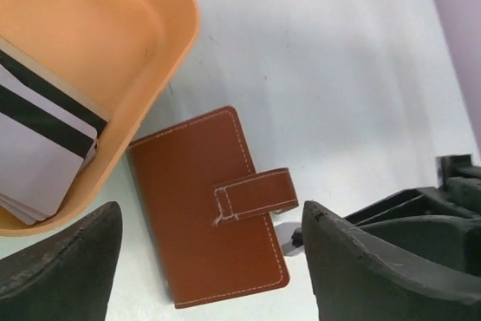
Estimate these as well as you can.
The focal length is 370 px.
Operator: quick one: in the image, would the card holder seen at (210, 208) go down or up to get to the orange-yellow oval tray seen at (132, 9)?
Robot: Up.
Operator: hey, in this photo is the card holder seen at (210, 208) on the left or right side of the orange-yellow oval tray seen at (132, 9)?
Robot: Right.
